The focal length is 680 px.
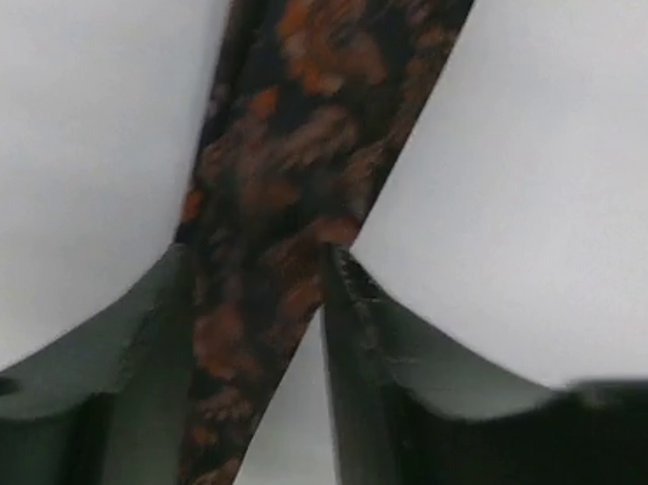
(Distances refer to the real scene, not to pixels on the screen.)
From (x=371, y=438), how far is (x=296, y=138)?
0.080m

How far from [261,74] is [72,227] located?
0.079 meters

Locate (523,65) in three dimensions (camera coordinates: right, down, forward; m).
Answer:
(0.041, -0.037, 0.139)

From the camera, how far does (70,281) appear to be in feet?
0.652

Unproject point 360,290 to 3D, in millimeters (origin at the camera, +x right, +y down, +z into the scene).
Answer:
(6, 8, 115)

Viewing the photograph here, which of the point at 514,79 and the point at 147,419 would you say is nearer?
the point at 147,419

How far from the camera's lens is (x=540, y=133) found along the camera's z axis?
0.146 m

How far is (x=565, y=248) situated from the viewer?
0.525ft

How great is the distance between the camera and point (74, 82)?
16.3 centimetres

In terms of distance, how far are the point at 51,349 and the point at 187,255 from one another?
0.170ft

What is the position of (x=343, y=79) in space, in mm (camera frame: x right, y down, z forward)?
(5, -36, 144)

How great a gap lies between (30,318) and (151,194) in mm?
71

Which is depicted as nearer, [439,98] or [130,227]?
[439,98]

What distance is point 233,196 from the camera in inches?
6.21

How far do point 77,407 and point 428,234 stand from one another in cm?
11.4

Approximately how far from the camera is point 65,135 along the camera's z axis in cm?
17.2

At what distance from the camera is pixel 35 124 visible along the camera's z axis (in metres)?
0.172

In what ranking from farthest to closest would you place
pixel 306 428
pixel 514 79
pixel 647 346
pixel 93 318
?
pixel 306 428
pixel 647 346
pixel 514 79
pixel 93 318

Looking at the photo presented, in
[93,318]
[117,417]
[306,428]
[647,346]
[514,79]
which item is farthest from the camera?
[306,428]

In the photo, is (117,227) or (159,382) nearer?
(159,382)

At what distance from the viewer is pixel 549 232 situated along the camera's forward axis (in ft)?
0.520

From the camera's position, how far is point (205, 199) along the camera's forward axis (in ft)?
0.521

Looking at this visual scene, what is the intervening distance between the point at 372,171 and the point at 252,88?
0.033 meters
